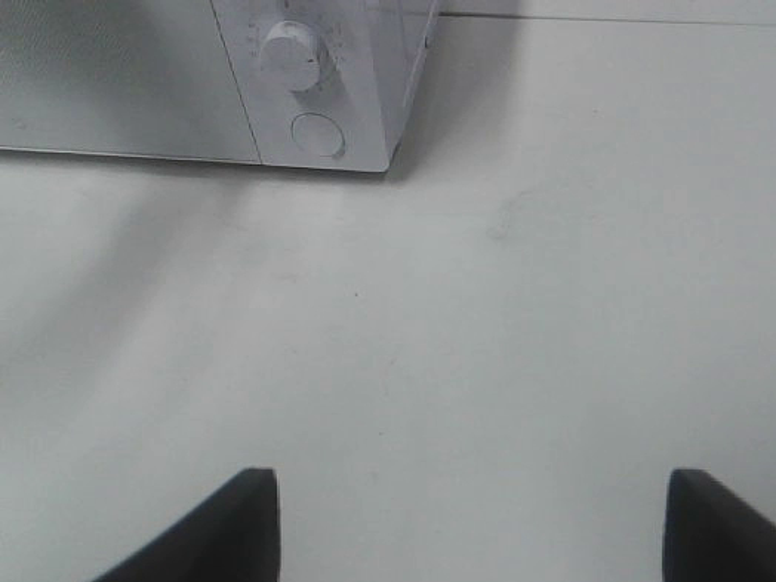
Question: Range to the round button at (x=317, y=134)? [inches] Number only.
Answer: 19.7

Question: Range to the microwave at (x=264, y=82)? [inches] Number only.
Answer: 18.6

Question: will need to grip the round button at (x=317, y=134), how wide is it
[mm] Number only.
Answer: 35

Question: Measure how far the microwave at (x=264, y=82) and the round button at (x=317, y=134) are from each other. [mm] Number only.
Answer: 46

